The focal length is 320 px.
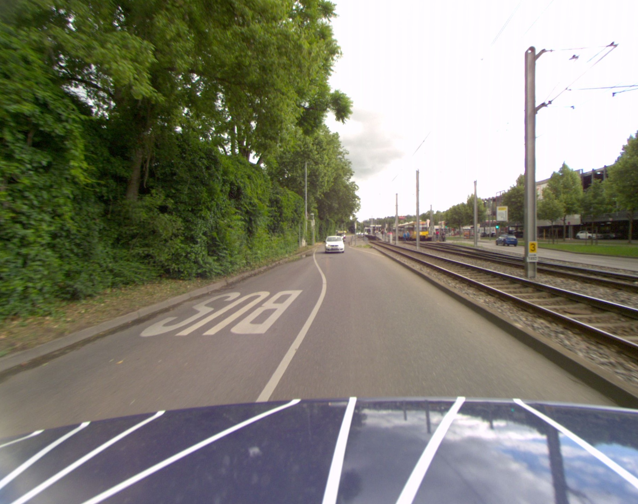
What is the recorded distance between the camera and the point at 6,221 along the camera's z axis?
535 centimetres

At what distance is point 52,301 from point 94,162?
10.2 feet

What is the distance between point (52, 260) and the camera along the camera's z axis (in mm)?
7227

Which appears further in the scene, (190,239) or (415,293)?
(190,239)

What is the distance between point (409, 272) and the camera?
40.5ft

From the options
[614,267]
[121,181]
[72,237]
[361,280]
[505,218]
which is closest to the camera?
[72,237]

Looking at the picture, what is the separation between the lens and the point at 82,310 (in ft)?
23.8

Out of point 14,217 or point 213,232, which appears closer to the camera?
point 14,217

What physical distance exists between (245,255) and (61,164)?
29.7 ft

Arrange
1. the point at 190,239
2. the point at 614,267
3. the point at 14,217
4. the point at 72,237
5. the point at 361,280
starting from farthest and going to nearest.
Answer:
the point at 614,267
the point at 361,280
the point at 190,239
the point at 72,237
the point at 14,217

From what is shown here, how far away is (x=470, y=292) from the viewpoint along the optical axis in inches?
311

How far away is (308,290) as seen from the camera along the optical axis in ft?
32.4

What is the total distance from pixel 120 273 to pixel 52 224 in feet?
6.44

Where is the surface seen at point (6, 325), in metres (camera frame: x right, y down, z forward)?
(-4.59, 1.08, 5.38)

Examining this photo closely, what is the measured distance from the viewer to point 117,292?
28.2 feet

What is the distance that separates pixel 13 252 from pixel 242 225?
7199mm

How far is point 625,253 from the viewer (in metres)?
21.2

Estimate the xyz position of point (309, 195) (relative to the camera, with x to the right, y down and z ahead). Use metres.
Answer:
(-1.12, -8.05, 45.27)

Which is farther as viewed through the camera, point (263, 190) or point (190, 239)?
point (263, 190)

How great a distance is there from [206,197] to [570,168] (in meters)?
48.1

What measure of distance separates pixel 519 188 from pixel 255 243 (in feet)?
166

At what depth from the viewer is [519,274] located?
36.9 feet

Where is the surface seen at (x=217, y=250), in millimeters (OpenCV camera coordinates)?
(-3381, -95, 11363)
